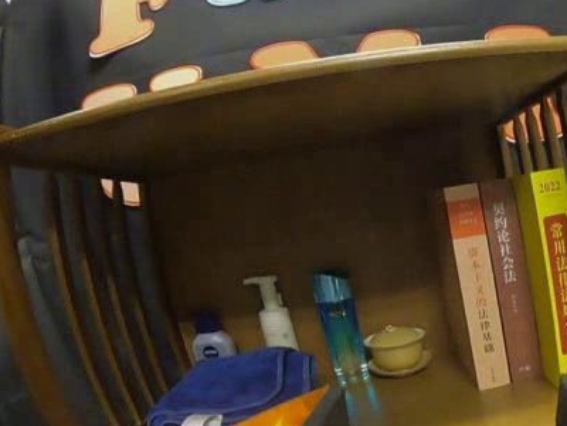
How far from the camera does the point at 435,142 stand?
2.204 feet

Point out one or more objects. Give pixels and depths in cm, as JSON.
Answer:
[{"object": "folded blue towel", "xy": [230, 389], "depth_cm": 50.3}, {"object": "saucer", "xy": [401, 374], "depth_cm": 58.6}, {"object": "small blue-capped jar", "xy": [211, 337], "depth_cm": 66.6}, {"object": "wooden cabinet", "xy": [315, 271], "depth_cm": 63.3}, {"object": "white pump bottle", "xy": [272, 311], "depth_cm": 65.8}, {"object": "tall blue bottle", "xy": [340, 325], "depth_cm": 62.4}]

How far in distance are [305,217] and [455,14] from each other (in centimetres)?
84.3

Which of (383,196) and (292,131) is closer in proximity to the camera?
(292,131)

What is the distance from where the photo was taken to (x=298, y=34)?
112.2 centimetres

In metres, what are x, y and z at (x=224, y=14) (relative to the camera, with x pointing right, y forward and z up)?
(-0.196, 1.147, 0.592)

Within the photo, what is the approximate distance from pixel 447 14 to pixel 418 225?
79.4cm

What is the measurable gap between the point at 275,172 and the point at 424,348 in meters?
0.38

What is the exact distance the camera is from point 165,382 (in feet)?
2.03

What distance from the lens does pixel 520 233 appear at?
478 millimetres

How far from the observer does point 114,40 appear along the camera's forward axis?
1154mm

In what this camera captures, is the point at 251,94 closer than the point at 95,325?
Yes

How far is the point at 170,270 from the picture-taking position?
0.73m

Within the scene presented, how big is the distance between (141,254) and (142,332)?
0.13 metres

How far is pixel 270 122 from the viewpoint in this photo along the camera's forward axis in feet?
1.58

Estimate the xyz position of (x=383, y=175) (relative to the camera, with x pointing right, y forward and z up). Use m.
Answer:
(0.148, 0.682, 0.065)

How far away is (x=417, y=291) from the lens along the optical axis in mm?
665

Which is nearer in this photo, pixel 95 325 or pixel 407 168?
pixel 95 325
